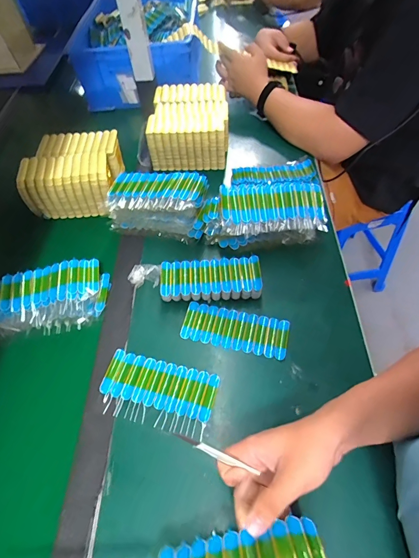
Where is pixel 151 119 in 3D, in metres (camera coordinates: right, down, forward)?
(-0.121, -0.332, 0.682)

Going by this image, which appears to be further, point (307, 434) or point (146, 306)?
point (146, 306)

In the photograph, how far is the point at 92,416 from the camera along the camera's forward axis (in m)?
0.42

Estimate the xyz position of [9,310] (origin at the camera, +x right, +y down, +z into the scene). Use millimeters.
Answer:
(-303, 48, 497)

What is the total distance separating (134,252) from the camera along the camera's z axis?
1.982 ft

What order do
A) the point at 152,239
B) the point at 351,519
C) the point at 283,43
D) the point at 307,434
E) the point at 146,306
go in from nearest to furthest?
the point at 307,434, the point at 351,519, the point at 146,306, the point at 152,239, the point at 283,43

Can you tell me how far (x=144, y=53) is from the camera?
69.7cm

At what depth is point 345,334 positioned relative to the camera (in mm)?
487

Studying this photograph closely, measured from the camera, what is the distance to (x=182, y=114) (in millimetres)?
694

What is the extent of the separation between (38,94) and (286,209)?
936mm

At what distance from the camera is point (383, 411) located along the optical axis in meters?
0.34

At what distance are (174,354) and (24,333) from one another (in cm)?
23.2

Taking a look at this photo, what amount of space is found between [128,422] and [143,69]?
715 mm

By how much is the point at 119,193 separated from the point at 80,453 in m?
0.40

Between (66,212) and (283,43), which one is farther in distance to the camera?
(283,43)

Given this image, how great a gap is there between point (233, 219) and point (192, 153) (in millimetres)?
229

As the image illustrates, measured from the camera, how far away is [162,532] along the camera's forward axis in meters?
0.36

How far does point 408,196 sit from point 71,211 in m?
0.92

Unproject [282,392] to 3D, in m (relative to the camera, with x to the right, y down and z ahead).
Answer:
(0.097, 0.152, 0.437)

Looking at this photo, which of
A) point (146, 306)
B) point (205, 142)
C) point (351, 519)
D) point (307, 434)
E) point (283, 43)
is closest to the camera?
point (307, 434)

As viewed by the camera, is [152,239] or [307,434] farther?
[152,239]

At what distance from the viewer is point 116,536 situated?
1.178 ft

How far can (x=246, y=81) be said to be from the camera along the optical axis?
0.79 metres
